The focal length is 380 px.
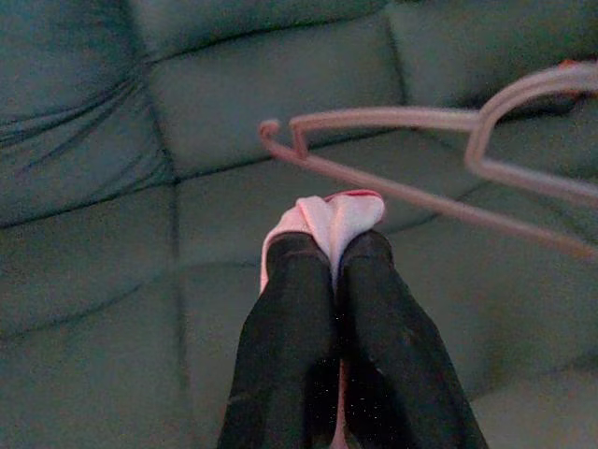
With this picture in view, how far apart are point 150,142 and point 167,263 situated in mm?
287

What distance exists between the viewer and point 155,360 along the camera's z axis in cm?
38.2

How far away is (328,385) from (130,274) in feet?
1.627

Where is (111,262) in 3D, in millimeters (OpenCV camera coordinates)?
(-261, 55, 521)

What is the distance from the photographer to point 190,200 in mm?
642

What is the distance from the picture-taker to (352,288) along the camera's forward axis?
7.1cm

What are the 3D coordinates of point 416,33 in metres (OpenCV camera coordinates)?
(0.242, -0.397, 0.787)

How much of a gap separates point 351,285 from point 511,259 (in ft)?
1.429

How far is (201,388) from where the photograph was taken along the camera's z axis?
14.37 inches

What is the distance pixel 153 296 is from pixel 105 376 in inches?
4.26

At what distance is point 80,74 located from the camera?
628 mm

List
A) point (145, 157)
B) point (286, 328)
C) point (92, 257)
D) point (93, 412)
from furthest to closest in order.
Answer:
point (145, 157)
point (92, 257)
point (93, 412)
point (286, 328)

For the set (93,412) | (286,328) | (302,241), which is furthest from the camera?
(93,412)

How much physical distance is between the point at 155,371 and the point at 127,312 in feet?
0.322

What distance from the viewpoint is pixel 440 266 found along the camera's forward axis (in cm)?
44.4

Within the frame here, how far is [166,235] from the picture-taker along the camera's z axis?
56.5cm

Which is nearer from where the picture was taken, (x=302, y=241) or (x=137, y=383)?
(x=302, y=241)

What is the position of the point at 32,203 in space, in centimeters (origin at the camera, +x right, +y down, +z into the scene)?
(-44.8, -3.2, 62.8)

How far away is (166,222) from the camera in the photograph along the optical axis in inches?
23.37

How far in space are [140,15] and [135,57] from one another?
71mm

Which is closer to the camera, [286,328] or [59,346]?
[286,328]

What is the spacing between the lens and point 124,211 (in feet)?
2.061

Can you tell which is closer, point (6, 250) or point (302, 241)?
point (302, 241)
